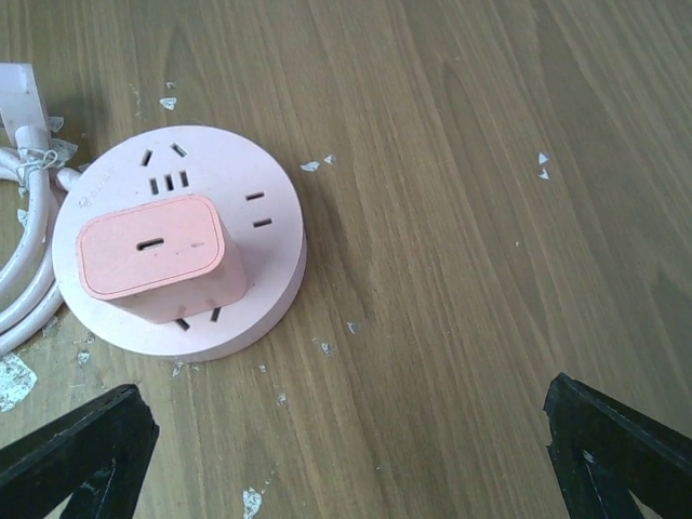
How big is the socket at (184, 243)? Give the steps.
Physical size ≈ 10.0 cm
Edge pixels: (54, 243), (305, 243)
Apparent size = 305 - 54 = 251 px
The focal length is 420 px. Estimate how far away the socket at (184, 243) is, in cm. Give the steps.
Distance = focal length * physical size / apparent size = 420 * 10.0 / 251 = 16.7 cm
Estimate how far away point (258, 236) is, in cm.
17.3
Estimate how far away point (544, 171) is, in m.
0.224
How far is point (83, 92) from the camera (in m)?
0.222
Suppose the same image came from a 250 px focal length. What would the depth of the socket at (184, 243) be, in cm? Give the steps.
Distance = focal length * physical size / apparent size = 250 * 10.0 / 251 = 10.0 cm
